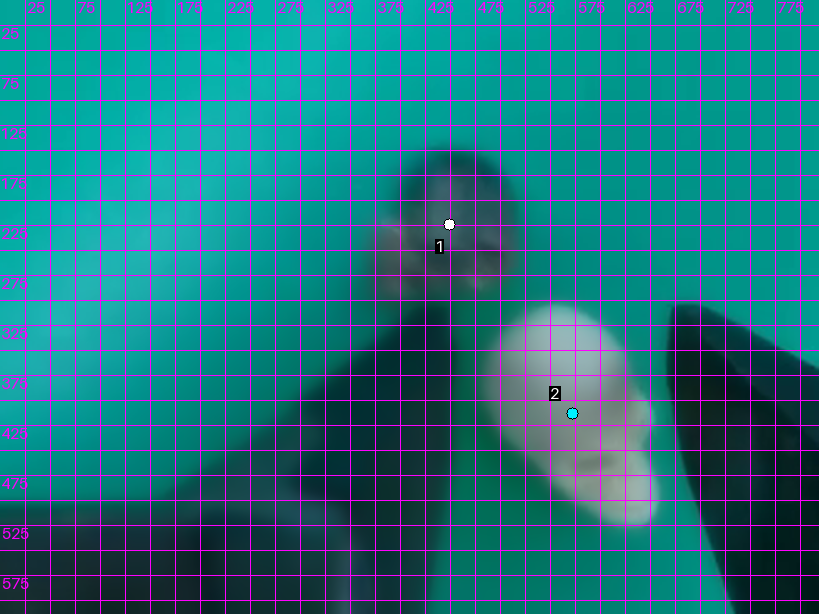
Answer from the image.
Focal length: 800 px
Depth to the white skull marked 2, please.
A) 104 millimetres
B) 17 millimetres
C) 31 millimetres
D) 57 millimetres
A) 104 millimetres
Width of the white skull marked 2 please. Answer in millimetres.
19 millimetres
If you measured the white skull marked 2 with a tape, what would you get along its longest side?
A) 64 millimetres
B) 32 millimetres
B) 32 millimetres
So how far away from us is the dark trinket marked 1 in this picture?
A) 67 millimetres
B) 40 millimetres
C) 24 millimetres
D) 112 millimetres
D) 112 millimetres
